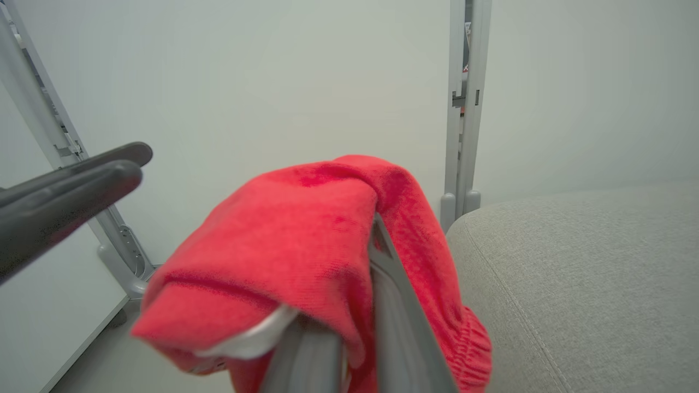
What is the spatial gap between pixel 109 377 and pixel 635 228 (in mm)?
1071

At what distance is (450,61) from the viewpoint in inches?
23.63

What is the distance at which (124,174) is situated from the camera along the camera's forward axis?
0.318ft

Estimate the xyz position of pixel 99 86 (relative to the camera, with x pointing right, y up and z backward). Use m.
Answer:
(-0.598, 0.262, -0.619)

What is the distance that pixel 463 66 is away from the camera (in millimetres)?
608

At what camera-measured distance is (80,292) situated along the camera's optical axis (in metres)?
0.621

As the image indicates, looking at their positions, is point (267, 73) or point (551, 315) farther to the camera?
point (267, 73)

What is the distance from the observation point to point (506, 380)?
27.0 cm

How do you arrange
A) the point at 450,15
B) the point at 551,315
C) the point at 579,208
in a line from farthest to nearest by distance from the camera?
the point at 450,15
the point at 579,208
the point at 551,315

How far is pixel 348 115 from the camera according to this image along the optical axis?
0.652m

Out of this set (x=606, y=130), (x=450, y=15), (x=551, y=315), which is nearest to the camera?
(x=551, y=315)

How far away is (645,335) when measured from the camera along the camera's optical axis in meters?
0.217

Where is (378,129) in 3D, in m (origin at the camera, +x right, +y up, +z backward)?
(0.073, 0.164, -0.666)

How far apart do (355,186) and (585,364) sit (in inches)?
11.06

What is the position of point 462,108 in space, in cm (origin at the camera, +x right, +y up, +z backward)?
(27.8, 21.2, -65.0)

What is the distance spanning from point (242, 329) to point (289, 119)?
0.646 metres

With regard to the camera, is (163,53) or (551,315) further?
(163,53)

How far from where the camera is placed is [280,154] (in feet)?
2.290

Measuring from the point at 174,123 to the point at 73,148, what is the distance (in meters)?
0.281

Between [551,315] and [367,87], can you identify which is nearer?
[551,315]

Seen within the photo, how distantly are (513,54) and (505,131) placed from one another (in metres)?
0.173

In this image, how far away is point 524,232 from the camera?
1.222 feet

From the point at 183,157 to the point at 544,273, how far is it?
79.7 cm
